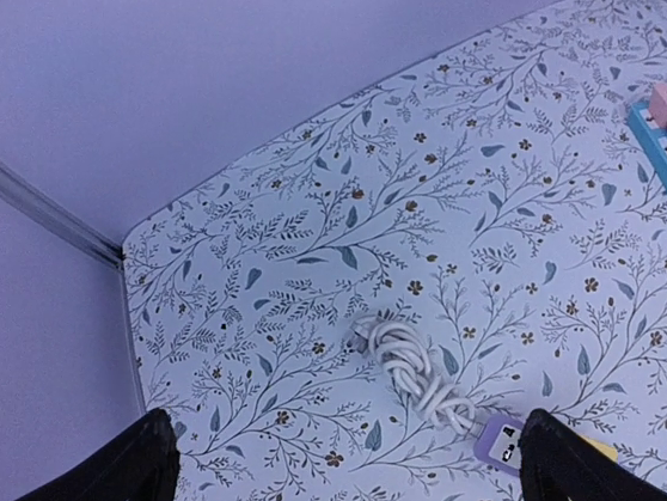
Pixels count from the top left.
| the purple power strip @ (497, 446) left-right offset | 14 cm right |
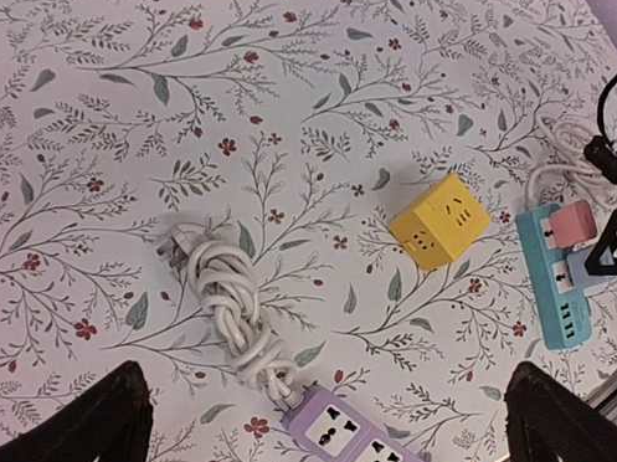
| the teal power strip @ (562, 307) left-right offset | 25 cm right |
